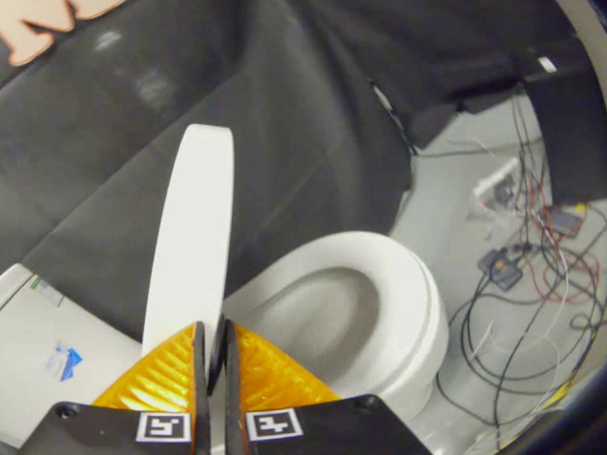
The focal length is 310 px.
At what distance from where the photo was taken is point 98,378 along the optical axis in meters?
0.310

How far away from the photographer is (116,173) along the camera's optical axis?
573 millimetres

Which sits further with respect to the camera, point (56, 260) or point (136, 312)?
point (136, 312)

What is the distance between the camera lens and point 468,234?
72.7 centimetres

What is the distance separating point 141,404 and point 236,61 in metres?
0.855

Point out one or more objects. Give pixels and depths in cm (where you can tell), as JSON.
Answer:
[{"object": "tank", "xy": [15, 355], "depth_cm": 22.5}, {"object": "white toilet lid", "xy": [195, 231]}, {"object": "open bowl", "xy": [359, 318]}]

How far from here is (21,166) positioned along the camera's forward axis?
43.7cm

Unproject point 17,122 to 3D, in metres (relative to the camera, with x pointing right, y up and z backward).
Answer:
(-0.577, 0.252, -0.409)

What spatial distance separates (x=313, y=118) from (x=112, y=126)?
1.795ft

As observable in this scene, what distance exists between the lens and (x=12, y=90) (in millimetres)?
379

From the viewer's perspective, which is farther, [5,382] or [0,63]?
[0,63]

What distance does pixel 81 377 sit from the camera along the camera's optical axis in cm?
28.7

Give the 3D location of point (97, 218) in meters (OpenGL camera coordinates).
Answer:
(-0.434, 0.016, -0.563)

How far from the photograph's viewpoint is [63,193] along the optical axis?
50.7cm

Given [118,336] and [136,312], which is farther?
[136,312]

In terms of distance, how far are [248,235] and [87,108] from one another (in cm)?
51.7

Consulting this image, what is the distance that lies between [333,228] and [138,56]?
744 mm

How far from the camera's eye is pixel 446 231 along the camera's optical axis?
2.599 feet
